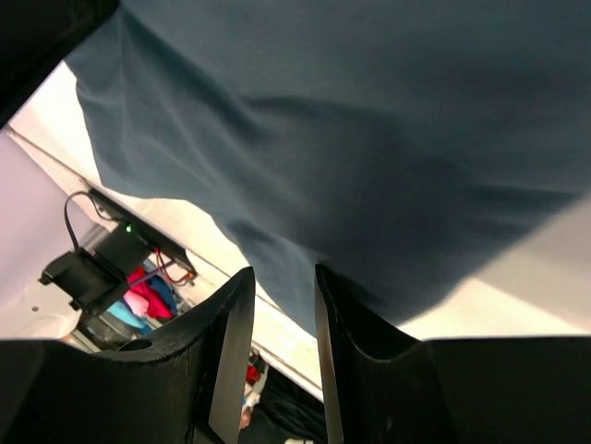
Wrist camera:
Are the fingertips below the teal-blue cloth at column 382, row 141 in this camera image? yes
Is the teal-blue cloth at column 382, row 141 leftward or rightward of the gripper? right
